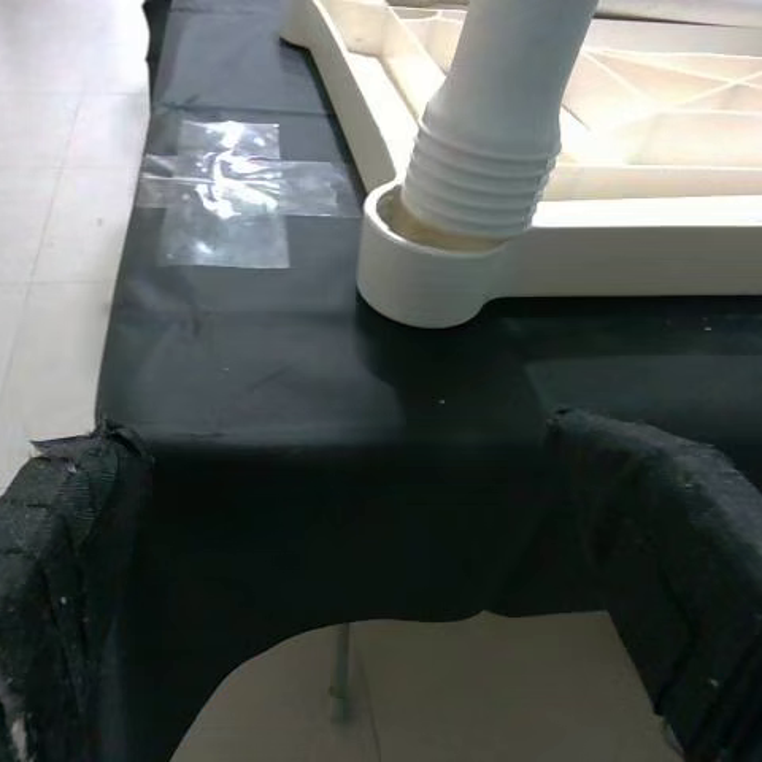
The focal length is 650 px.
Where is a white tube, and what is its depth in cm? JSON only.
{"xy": [486, 146], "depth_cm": 19.0}
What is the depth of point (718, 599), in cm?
6.6
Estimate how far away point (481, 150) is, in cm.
19.0
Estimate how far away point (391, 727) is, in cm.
79.3
